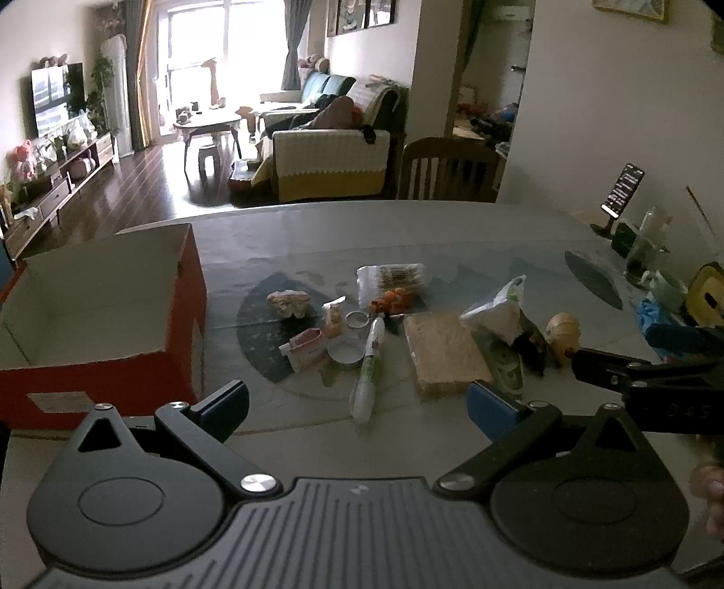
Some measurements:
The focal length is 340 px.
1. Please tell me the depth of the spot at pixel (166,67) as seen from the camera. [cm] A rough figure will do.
That's 313 cm.
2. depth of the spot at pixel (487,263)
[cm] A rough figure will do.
I'd estimate 52 cm.
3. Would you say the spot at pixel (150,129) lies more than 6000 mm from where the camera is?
no
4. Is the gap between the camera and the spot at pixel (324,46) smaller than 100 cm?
no
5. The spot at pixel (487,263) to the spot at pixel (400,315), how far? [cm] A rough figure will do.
Looks like 21 cm.
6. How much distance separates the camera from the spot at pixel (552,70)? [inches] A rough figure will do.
32 in.
